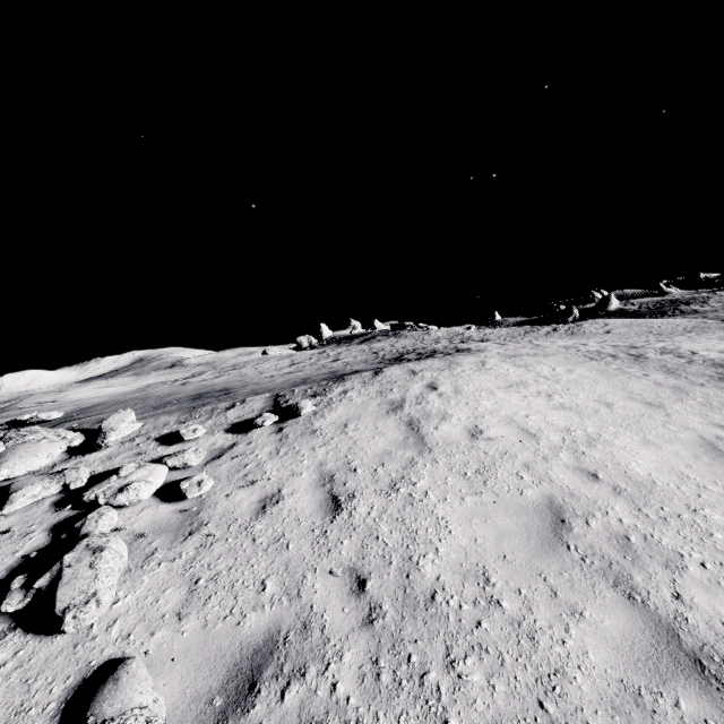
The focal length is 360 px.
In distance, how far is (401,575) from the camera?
167 inches

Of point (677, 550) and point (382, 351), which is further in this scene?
point (382, 351)

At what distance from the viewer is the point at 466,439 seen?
23.1 ft

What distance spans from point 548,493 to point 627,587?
5.21 ft

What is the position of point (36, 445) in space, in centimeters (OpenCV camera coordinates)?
(-633, 162, 705)

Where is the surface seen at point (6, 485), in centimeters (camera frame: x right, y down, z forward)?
(-641, 223, 652)

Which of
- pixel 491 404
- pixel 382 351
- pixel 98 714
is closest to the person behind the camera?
pixel 98 714

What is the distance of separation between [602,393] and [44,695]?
38.0 ft

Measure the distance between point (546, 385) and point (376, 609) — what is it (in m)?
8.57

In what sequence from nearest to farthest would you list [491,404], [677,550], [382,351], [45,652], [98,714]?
[98,714] → [45,652] → [677,550] → [491,404] → [382,351]

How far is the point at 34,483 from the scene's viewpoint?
607 centimetres

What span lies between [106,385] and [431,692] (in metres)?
23.9

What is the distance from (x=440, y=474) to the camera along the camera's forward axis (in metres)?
6.02

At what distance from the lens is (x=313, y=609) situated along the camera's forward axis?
393 centimetres

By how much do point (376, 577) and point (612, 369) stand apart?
11829 mm

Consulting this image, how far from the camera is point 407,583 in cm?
414

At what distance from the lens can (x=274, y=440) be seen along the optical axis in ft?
24.5

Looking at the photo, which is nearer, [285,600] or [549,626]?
[549,626]

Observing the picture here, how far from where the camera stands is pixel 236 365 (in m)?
27.3

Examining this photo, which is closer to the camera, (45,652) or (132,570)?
(45,652)

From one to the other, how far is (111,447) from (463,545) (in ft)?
23.8

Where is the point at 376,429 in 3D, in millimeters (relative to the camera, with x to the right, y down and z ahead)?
(298, 1417, 7621)

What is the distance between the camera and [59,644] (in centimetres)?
379
